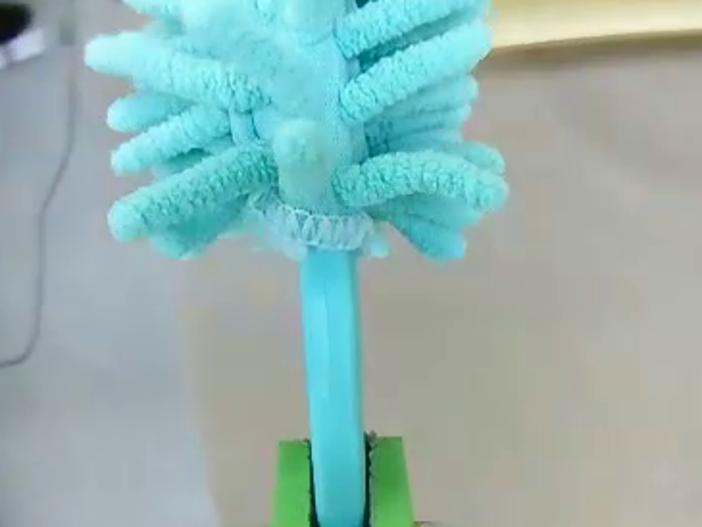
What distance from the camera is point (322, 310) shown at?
0.114 m

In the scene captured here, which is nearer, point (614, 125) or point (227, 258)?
point (614, 125)

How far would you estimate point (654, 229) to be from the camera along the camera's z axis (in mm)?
491

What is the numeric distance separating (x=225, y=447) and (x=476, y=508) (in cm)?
21.7

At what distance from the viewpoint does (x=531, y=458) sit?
52.4 cm

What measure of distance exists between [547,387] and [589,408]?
0.038 meters

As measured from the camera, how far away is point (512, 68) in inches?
19.75

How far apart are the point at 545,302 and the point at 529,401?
77 millimetres

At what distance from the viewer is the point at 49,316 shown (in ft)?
5.229

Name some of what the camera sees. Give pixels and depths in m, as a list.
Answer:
- turquoise duster handle (331,362): 0.115 m

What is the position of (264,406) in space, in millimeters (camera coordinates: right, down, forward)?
(-71, 117, 564)

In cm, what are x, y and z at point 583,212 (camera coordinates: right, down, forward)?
(17.3, -4.0, 50.1)

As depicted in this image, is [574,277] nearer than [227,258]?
Yes

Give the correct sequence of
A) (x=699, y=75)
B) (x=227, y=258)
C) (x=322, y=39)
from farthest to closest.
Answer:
1. (x=227, y=258)
2. (x=699, y=75)
3. (x=322, y=39)

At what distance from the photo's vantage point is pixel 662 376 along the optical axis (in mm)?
498

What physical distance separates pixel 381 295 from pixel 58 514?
150.9 cm

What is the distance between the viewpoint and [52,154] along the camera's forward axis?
155.5cm

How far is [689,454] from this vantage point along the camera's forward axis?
1.634 feet
